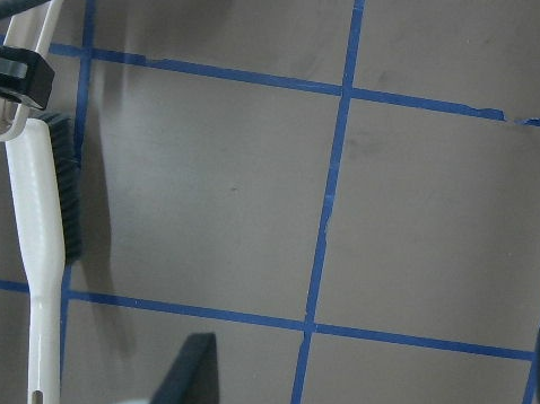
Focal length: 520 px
* **lateral correction for the white brush handle at (31, 159):** left
* **the white brush handle at (31, 159) along-axis offset from the fingertips (centimeters):** 28.4
* **vertical error from the tool axis to the white brush handle at (31, 159), wrist view (centimeters):** up 2.7
